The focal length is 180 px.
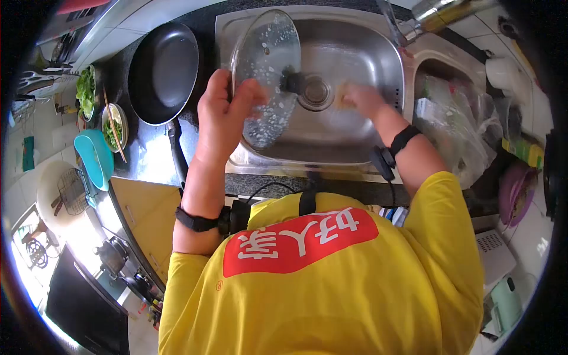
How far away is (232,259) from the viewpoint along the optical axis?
0.201 metres

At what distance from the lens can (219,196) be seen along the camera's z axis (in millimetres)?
230

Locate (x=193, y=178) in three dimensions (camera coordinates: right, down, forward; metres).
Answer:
(-0.114, 0.003, 0.217)

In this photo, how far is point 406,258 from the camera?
135mm

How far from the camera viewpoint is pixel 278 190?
0.441 meters

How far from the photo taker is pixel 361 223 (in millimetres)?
193

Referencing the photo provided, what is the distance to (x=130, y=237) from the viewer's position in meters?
0.794

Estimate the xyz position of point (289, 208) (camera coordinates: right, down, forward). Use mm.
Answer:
(14, 56, 317)

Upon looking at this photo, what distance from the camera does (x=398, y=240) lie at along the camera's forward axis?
15.7 cm

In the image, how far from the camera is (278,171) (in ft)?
1.381

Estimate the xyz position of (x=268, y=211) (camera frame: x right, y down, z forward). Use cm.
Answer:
(-2.3, 6.6, 33.1)

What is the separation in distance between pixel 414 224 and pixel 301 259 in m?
0.153

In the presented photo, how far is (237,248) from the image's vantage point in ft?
0.703
